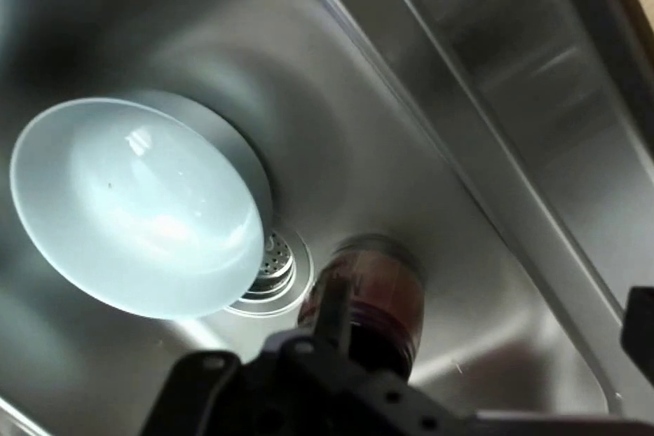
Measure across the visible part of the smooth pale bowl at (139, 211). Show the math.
Real size ~ 18.3 cm
Edges: (21, 221), (271, 194)
Apparent size = sqrt((271 - 21)**2 + (221 - 194)**2) = 251 px
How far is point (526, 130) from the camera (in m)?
0.22
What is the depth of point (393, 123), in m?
0.37
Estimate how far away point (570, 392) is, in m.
0.47
